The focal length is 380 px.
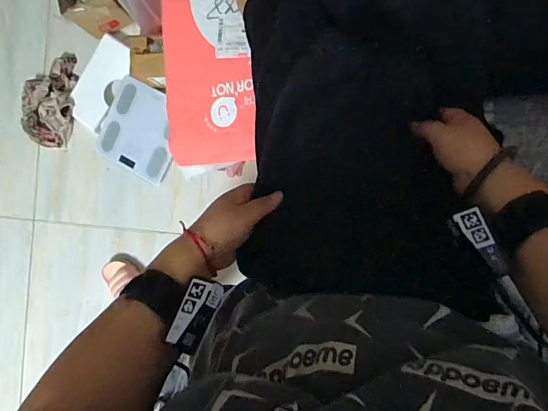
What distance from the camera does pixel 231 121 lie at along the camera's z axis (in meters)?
0.817

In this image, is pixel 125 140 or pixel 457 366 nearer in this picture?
pixel 457 366

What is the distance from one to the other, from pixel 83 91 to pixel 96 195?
325 millimetres

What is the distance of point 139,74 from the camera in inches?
41.57

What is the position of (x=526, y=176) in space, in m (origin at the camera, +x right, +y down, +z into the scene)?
(0.243, -0.028, 0.368)

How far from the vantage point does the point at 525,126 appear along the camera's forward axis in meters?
0.553

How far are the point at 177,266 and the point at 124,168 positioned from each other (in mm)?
883

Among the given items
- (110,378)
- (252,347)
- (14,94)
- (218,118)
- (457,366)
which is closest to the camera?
(457,366)

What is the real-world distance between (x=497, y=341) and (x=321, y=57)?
0.359 metres

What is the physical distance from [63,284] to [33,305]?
0.134m

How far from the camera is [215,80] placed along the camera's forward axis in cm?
80.8

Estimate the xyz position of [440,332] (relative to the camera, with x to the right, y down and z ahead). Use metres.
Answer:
(0.146, 0.112, 0.329)

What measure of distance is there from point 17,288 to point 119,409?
1.187m

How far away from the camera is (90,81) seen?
1.194 meters

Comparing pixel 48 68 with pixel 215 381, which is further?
pixel 48 68

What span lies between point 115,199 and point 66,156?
0.232m

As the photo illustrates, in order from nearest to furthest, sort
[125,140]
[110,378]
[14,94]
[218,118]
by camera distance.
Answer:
[110,378] < [218,118] < [125,140] < [14,94]

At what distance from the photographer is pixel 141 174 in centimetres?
114.5

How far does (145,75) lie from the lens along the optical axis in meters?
1.063

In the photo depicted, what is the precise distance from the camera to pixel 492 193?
370 mm

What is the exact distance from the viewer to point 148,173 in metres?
1.140

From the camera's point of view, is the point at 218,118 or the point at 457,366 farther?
the point at 218,118

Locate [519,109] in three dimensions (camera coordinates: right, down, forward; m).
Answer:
(0.353, -0.137, 0.554)
